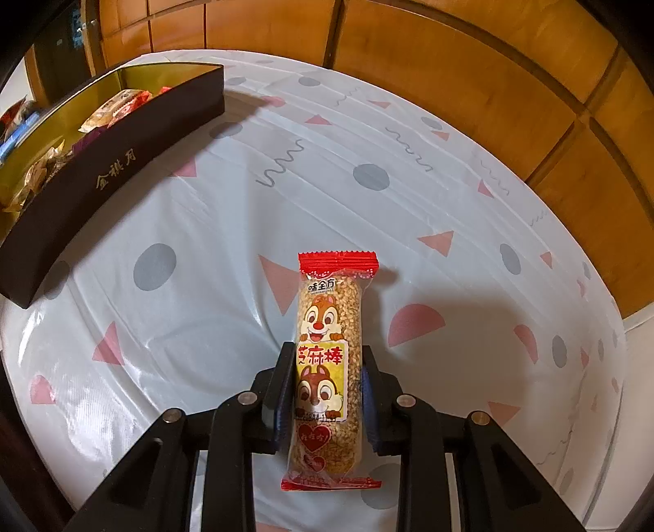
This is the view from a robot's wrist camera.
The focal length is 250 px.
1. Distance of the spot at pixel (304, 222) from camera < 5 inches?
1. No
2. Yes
1. No
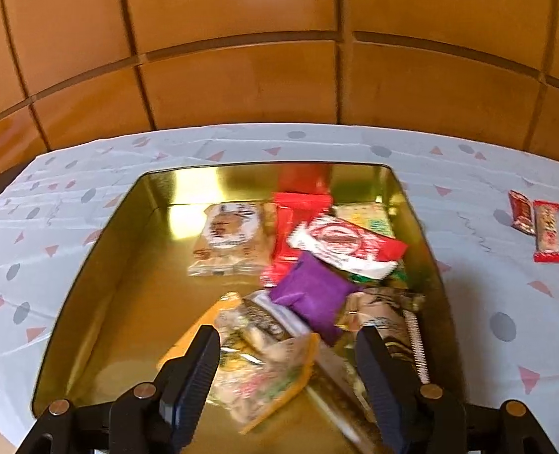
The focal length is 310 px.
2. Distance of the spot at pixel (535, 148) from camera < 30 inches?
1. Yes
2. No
1. Yes
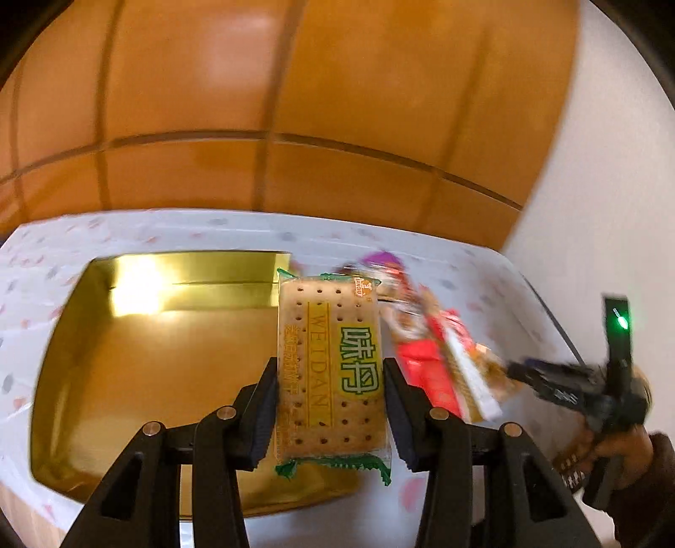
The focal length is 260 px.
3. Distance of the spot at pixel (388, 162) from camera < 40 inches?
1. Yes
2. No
1. Yes
